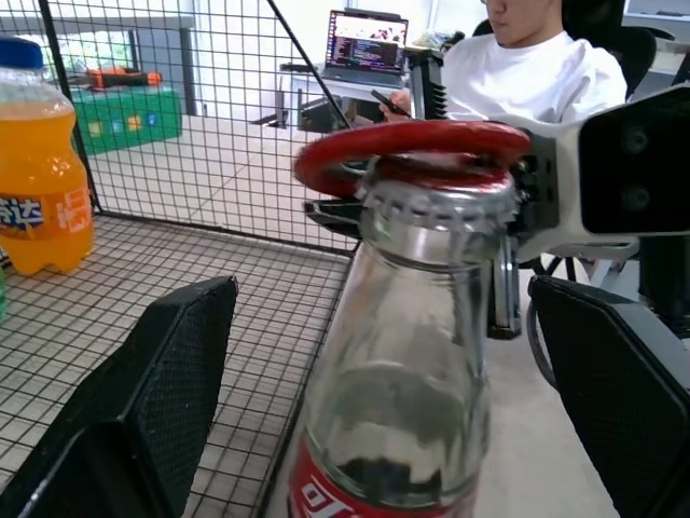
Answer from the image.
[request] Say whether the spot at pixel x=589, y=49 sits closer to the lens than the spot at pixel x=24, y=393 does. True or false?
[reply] False.
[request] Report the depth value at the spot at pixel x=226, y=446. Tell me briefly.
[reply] About 0.219 m.
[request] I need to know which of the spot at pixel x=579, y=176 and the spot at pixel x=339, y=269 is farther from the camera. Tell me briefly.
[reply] Probably the spot at pixel x=339, y=269.
